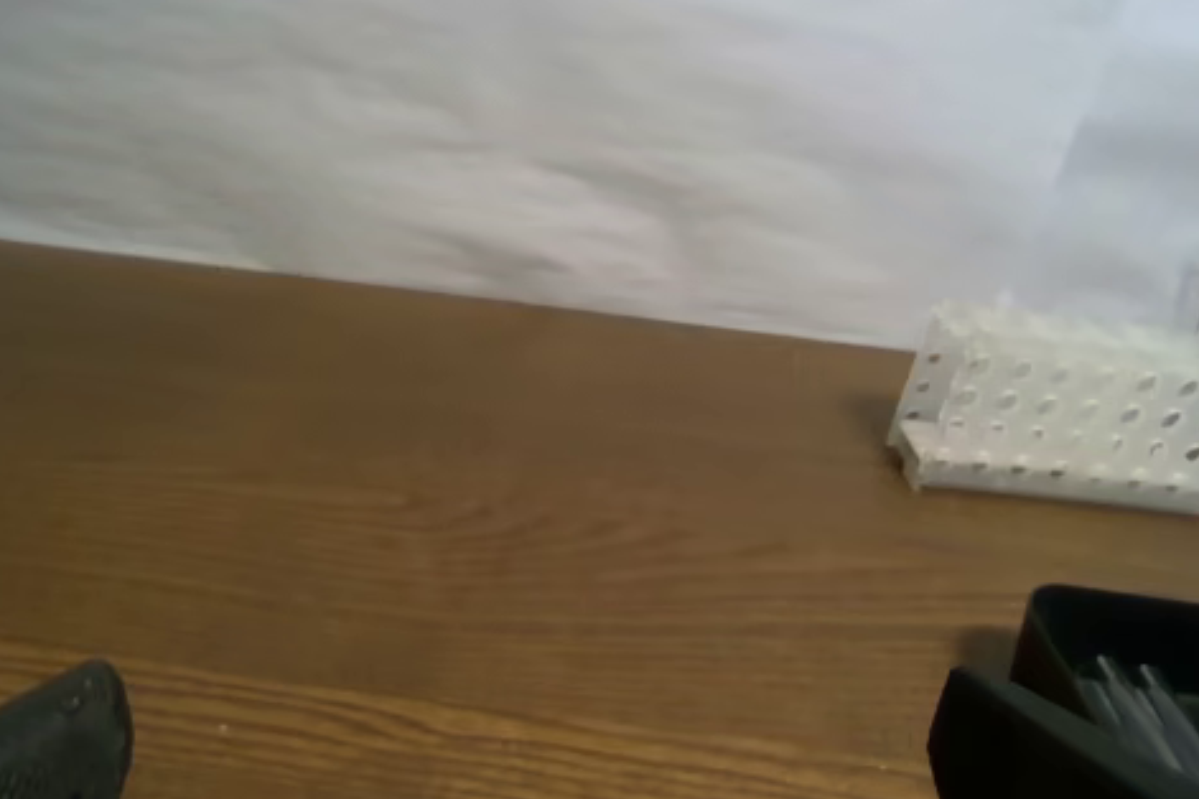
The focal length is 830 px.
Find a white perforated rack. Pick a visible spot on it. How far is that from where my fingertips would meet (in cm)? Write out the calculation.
Where the fingertips would meet: pixel (526, 717), depth ≈ 9.6 cm
White perforated rack: pixel (1060, 408), depth ≈ 44.4 cm
Ahead = object depth − fingertip depth = 44.4 − 9.6 = 34.8 cm
Right of the fingertips ≈ 29.1 cm
Down from the fingertips ≈ -3.8 cm
Total distance = √(ahead² + right² + down²) = √(34.8² + 29.1² + (-3.8)²) = 45.5 cm
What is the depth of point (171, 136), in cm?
60.7
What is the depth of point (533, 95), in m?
0.566
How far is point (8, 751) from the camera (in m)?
0.078
